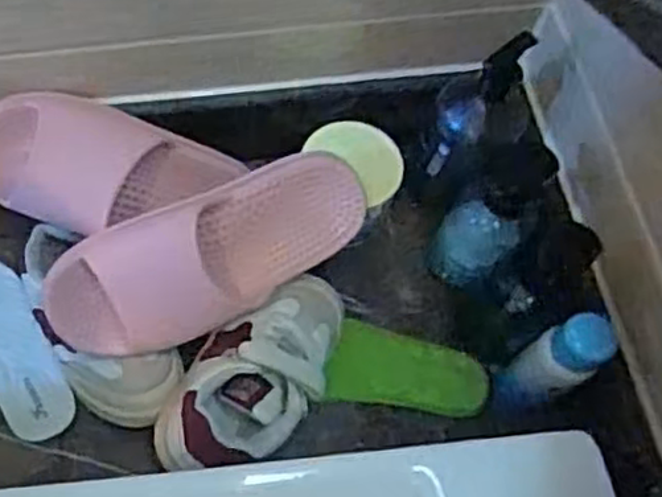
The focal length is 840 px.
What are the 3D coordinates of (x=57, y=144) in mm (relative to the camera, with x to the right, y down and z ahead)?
(-213, -81, 633)

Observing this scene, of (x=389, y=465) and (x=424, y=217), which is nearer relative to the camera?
(x=389, y=465)

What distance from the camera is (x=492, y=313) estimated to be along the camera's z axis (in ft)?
2.247

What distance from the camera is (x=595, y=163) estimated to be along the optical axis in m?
0.640

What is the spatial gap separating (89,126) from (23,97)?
0.056 metres

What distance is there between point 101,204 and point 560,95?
1.155 feet

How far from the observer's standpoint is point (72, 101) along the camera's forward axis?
0.632m

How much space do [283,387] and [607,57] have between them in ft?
1.056

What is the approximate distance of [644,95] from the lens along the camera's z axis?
2.011 ft

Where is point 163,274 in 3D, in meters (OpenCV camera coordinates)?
(-0.122, 0.019, 0.606)

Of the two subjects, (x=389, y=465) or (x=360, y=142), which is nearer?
(x=389, y=465)

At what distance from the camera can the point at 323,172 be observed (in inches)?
24.89

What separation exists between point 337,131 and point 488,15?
0.454ft

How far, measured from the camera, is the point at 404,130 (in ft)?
2.403

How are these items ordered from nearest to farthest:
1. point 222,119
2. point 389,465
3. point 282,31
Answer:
point 389,465 → point 282,31 → point 222,119

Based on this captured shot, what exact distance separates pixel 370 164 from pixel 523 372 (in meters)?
0.189

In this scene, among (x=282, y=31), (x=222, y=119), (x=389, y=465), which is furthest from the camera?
(x=222, y=119)

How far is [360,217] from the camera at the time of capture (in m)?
0.644

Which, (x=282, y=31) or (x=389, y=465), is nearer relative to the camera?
(x=389, y=465)

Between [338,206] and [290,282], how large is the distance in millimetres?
76

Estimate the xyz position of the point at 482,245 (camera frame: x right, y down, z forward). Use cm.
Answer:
(11.1, -0.3, 68.1)

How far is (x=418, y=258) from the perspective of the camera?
725 millimetres

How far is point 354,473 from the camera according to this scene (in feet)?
1.825
